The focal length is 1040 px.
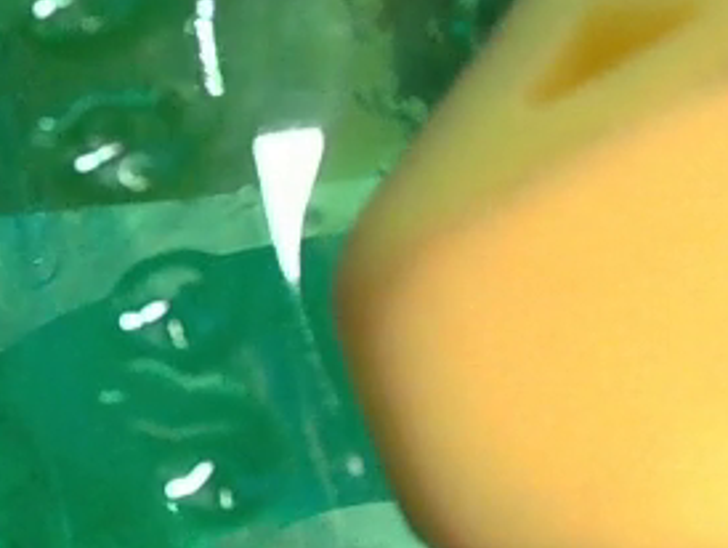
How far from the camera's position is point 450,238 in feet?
0.114

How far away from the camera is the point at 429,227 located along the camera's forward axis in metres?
0.035

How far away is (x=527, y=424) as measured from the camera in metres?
0.038

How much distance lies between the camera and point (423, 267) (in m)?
0.035

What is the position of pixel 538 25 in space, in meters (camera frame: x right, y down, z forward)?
(0.006, -0.009, 0.038)

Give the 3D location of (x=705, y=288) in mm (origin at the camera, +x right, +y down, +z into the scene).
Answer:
(11, 0, 34)

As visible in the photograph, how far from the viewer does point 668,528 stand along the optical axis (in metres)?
0.040

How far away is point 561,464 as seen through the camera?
38mm

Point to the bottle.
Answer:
(104, 352)

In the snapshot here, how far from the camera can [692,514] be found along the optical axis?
0.039m

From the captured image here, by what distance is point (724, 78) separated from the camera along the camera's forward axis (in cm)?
3.1
